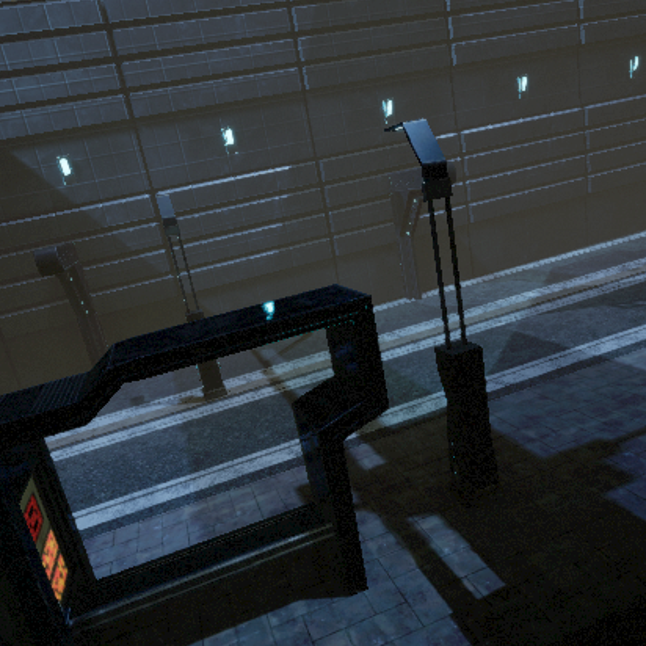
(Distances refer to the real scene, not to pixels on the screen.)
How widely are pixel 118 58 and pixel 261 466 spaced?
14.0 metres

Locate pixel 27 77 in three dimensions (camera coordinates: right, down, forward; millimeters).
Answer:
(-9073, -7495, 14845)

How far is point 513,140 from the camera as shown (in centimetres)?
2095

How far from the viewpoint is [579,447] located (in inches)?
345

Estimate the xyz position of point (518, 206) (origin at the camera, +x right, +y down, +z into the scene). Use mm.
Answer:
(8089, -4884, 21616)

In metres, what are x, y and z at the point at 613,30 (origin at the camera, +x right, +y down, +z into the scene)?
(11.87, -12.03, 21.53)

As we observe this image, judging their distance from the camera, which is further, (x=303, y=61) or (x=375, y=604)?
(x=303, y=61)

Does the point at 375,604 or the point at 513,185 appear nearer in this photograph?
the point at 375,604

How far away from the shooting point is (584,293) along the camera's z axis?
55.4ft

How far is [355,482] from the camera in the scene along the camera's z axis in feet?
29.1

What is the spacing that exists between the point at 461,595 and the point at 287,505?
10.7 feet

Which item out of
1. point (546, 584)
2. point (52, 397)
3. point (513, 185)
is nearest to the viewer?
point (52, 397)

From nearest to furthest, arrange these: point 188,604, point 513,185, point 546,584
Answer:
point 546,584 → point 188,604 → point 513,185

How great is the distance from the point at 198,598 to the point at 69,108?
1496 cm

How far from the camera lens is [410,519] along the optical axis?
7706mm

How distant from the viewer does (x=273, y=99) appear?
17.6 metres

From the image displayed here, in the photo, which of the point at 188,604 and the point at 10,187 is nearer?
the point at 188,604

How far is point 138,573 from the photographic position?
6313mm

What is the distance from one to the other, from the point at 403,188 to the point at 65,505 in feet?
51.0

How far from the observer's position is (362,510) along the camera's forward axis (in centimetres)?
810

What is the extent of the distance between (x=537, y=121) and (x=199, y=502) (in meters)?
20.0

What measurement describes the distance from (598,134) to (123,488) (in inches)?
907

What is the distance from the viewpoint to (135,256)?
16.9 metres
